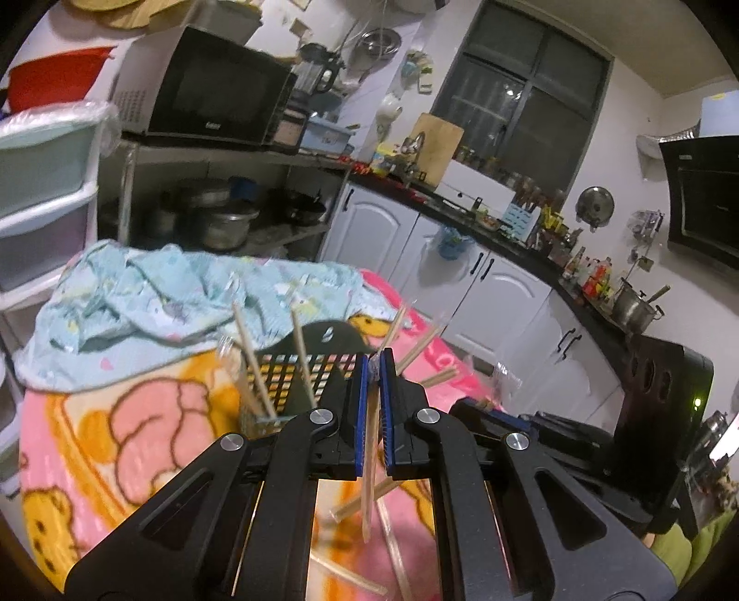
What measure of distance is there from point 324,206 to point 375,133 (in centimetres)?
68.6

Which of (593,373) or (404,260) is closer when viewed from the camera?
(593,373)

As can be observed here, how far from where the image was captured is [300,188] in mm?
1514

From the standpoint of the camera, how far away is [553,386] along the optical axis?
923 mm

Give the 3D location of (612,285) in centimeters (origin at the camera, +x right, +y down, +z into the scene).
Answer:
(157.0, -5.7, 134.1)

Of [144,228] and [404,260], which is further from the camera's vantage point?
[404,260]

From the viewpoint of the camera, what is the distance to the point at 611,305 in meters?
1.21

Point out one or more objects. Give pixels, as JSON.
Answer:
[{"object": "pink cartoon blanket", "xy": [139, 430]}]

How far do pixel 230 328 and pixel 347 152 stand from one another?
4.387 feet

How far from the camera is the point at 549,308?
1.26m

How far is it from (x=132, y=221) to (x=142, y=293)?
53.2 centimetres

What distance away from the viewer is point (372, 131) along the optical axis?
160.4cm

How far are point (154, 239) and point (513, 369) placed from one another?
5.650ft

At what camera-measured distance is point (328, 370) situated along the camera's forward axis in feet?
1.04

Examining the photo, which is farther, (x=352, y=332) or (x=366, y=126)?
(x=366, y=126)

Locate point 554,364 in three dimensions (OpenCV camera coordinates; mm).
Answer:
(779, 293, 993)

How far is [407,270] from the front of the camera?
4.964 ft

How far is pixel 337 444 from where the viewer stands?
7.1 centimetres
